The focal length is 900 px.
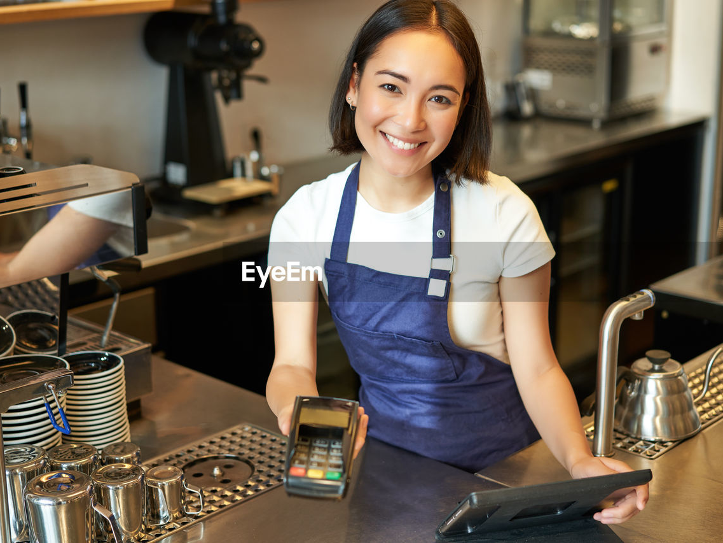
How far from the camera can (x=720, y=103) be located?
4.34 m

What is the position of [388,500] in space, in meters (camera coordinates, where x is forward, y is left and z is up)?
(1.37, -0.04, -0.35)

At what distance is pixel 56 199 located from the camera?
135 cm

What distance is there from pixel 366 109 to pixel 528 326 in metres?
0.45

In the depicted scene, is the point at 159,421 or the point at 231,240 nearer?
the point at 159,421

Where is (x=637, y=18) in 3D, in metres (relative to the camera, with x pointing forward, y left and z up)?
(4.21, -1.28, 1.17)

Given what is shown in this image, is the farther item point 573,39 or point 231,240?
point 573,39

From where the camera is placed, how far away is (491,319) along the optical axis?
1589 mm

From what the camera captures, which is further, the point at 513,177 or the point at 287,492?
the point at 513,177

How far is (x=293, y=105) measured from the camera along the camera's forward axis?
3.57 meters

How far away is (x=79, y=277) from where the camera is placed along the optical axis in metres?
2.28

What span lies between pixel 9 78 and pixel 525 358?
6.38 ft

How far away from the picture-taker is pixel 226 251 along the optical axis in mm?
2573

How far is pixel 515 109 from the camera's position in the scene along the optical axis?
4256 mm

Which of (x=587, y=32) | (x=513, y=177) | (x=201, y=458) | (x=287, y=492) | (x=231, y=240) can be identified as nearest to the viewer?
(x=287, y=492)

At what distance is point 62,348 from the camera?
1.63m

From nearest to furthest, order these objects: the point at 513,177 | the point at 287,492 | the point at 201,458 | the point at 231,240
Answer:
the point at 287,492, the point at 201,458, the point at 231,240, the point at 513,177

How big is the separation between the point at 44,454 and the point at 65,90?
1.84 m

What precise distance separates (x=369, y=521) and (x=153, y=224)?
170cm

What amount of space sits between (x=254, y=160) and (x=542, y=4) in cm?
190

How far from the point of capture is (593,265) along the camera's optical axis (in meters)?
4.02

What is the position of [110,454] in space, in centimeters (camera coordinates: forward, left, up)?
(133, 37, -27)

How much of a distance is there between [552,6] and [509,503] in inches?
139
